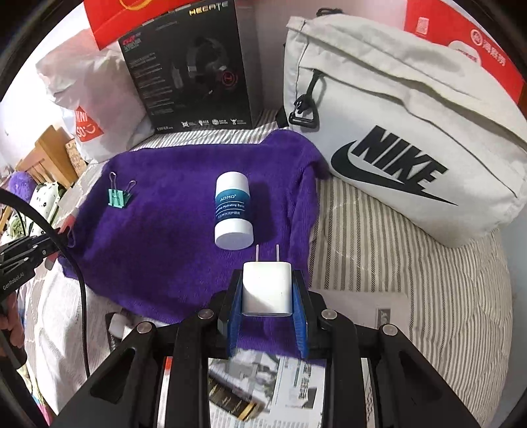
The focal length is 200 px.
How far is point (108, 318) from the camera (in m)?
0.158
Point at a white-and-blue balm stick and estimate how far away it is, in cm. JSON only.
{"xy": [233, 211], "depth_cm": 18.1}
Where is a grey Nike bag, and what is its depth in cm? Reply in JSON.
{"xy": [405, 131], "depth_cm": 13.8}
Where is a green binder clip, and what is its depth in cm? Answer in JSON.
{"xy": [118, 197], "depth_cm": 24.0}
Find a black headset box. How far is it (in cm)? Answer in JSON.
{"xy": [191, 66], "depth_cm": 21.7}
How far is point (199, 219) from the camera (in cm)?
22.2
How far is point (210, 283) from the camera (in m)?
0.183
